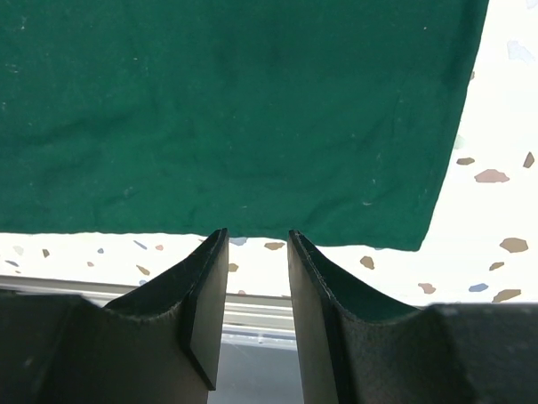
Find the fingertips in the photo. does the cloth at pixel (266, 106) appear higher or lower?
higher
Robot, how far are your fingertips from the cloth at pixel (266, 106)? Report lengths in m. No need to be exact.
0.10
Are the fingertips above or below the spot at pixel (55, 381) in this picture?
above
